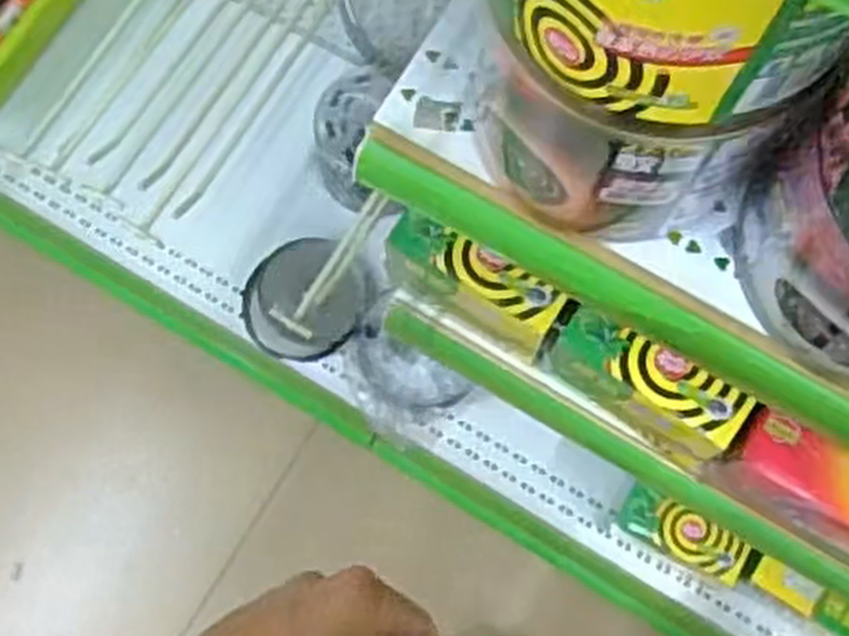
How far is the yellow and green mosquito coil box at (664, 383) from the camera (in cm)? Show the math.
Endpoints: (556, 333), (740, 440)
Physical span: about 14.8 cm
Apparent span = sqrt((740 - 556)^2 + (440 - 333)^2) = 213 px
Focal length: about 980 px
Depth = focal length * physical span / apparent span = 980 * 14.8 / 213 = 68.1 cm
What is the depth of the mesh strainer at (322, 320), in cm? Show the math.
Endpoints: (240, 298), (375, 298)
Physical span: about 16.2 cm
Apparent span = 375 - 240 = 135 px
Depth = focal length * physical span / apparent span = 980 * 16.2 / 135 = 117.6 cm
